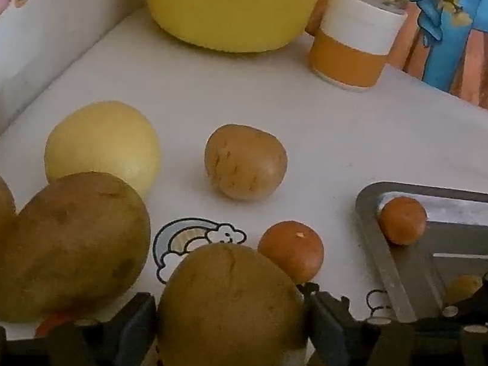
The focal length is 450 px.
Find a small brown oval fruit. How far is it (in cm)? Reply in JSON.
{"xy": [245, 160], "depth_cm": 23.9}
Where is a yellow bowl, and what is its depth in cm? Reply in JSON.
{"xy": [228, 12], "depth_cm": 36.4}
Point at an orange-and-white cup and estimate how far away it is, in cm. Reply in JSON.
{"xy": [354, 38], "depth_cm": 40.1}
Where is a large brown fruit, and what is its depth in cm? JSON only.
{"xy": [231, 328], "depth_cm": 13.3}
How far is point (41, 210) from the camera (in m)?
0.151
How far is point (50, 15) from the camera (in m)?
0.267
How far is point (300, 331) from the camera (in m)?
0.139
